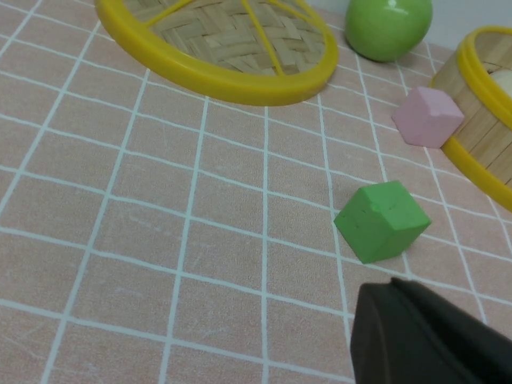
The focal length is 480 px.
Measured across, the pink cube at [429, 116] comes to 4.6 centimeters.
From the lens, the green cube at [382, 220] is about 27.1 centimeters away.
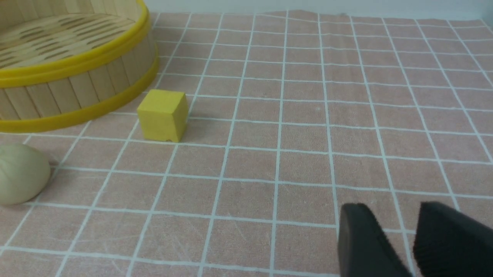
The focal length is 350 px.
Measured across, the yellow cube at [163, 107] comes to 4.6 centimeters.
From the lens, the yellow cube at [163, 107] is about 31.8 centimeters away.
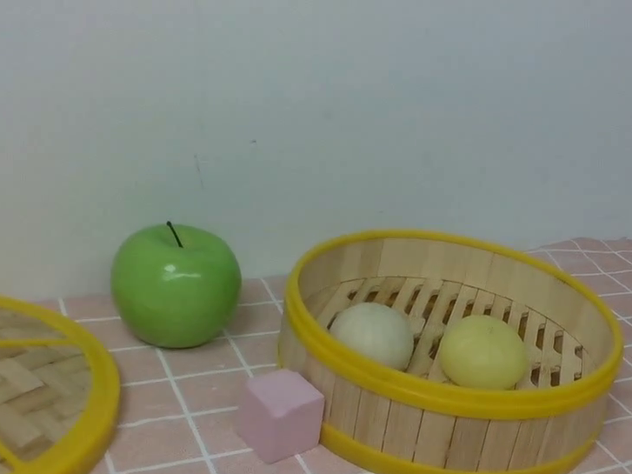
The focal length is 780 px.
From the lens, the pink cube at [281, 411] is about 41.7 centimeters away.
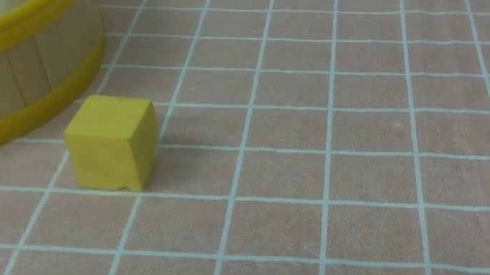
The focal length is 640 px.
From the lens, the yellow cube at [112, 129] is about 31.9 centimeters away.
